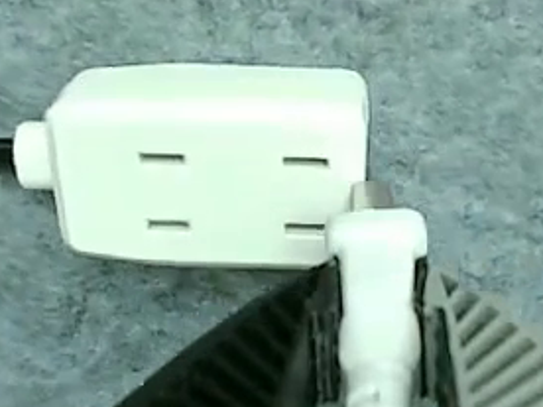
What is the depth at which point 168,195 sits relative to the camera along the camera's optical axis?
0.491 feet

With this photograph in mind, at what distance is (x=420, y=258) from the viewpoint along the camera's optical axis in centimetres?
13.1

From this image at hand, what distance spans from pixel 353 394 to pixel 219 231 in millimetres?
41

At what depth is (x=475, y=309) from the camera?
0.119 meters

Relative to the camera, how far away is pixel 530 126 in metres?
0.164

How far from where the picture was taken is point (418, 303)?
12.8cm

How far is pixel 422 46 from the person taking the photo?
160 millimetres

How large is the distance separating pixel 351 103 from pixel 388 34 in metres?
0.023

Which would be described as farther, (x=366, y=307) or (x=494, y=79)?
(x=494, y=79)

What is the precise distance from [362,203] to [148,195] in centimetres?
3.6

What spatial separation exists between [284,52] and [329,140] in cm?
2.5

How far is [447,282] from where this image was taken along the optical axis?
0.127m

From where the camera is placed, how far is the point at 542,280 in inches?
6.84

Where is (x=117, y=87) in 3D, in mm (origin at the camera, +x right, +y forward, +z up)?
(-25, 150, 19)

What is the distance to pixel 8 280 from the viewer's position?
0.574 ft

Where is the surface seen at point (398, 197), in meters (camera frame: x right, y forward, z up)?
(0.024, 0.169, 0.001)

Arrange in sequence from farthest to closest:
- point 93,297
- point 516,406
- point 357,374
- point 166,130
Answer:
point 93,297 > point 166,130 > point 357,374 > point 516,406

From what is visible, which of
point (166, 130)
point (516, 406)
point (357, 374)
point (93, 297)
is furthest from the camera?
point (93, 297)

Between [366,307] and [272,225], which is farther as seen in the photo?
[272,225]

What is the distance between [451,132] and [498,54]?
0.017m

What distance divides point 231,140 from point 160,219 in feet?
0.061

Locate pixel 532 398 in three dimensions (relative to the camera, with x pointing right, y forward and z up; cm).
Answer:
(3.0, 9.9, -2.2)

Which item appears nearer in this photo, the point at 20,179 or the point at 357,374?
the point at 357,374
